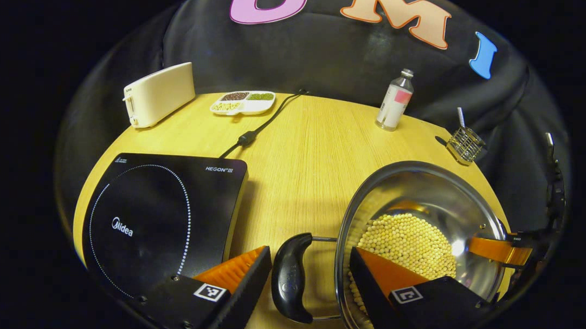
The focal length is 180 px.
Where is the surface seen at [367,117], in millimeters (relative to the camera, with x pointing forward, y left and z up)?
(437, -204, 156)

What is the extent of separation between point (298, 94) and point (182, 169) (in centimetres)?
43.9

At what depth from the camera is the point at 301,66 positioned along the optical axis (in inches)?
18.14

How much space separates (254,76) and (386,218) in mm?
583

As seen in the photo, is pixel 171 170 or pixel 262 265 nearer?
pixel 262 265

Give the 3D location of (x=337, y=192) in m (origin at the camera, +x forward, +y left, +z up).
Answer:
(0.229, -0.062, -0.043)

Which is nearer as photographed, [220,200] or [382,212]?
[220,200]

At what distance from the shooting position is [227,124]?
0.349 metres

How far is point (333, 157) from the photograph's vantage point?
0.941ft

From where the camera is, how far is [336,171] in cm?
26.0

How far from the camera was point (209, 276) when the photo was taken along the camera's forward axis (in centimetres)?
8.0

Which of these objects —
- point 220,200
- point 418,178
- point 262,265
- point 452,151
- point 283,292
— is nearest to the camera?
point 283,292

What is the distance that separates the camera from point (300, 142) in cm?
31.1

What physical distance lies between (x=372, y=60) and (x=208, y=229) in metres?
0.581

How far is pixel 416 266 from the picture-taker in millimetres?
132

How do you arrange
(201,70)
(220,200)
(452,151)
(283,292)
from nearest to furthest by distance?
(283,292) → (220,200) → (452,151) → (201,70)

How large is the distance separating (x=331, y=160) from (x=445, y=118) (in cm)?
59.1

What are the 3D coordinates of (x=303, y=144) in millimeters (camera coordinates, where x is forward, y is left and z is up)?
(307, -18, 40)

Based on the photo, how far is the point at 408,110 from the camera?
49.0cm

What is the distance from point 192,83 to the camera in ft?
1.423

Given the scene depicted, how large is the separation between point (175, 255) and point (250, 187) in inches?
5.53

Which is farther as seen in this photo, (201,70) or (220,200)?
(201,70)

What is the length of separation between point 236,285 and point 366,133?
1.277ft
